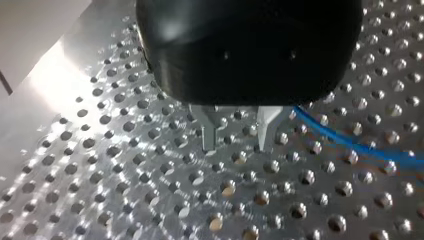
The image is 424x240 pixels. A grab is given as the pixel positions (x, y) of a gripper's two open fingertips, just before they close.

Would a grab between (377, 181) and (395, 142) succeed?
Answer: No

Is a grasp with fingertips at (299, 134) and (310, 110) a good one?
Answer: Yes

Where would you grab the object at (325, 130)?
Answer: [[321, 152], [342, 117]]

